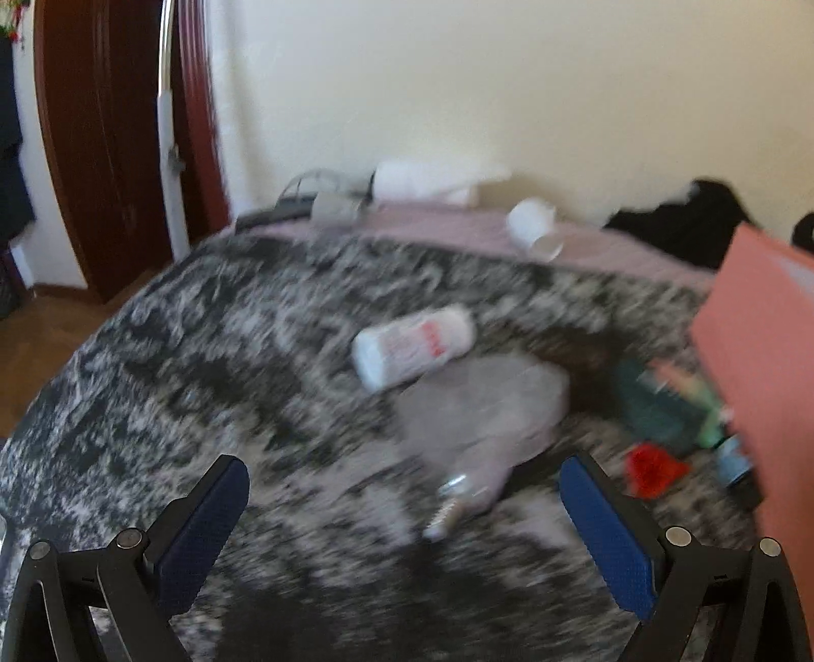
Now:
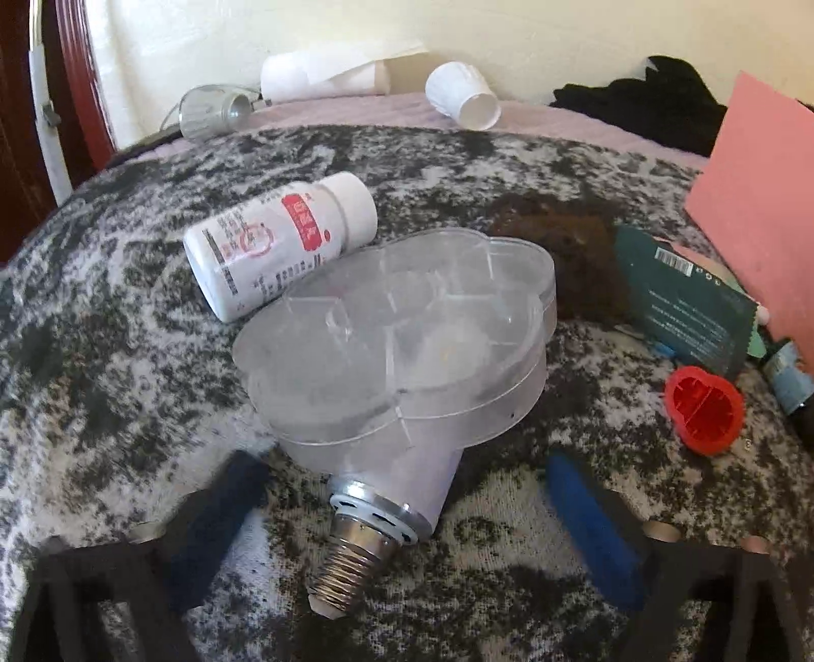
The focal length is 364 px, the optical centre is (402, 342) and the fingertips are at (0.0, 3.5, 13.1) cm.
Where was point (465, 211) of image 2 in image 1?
[526, 335]
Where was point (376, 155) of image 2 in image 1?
[469, 281]
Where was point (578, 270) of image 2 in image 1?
[588, 385]
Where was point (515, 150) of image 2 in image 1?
[566, 285]
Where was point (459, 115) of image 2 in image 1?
[531, 247]
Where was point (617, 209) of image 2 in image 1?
[629, 338]
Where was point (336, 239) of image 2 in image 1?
[449, 351]
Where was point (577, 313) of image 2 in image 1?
[585, 410]
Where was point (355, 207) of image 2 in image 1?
[460, 334]
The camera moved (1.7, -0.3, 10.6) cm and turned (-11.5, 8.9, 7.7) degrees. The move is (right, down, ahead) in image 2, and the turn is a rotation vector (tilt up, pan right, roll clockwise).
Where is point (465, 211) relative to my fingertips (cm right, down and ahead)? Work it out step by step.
In image 1: (526, 335)
Lens distortion: too large to triangulate
Depth by eye ≈ 18.0 cm
Right of the camera ≈ 3.3 cm
Down from the camera ≈ -6.8 cm
From the fingertips = (right, down, depth) − fingertips = (3.3, -6.8, 18.0) − (0.0, 3.5, 13.1) = (3.3, -10.3, 4.9) cm
If I closed now, would that point be between the fingertips? no
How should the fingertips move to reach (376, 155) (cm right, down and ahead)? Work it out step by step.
In image 1: (469, 281)
Lens distortion: too large to triangulate
Depth by eye ≈ 22.5 cm
Right of the camera ≈ -1.8 cm
Down from the camera ≈ -12.8 cm
From the fingertips = (right, down, depth) − fingertips = (-1.8, -12.8, 22.5) − (0.0, 3.5, 13.1) = (-1.8, -16.3, 9.4) cm
If I closed now, would that point be between the fingertips? no
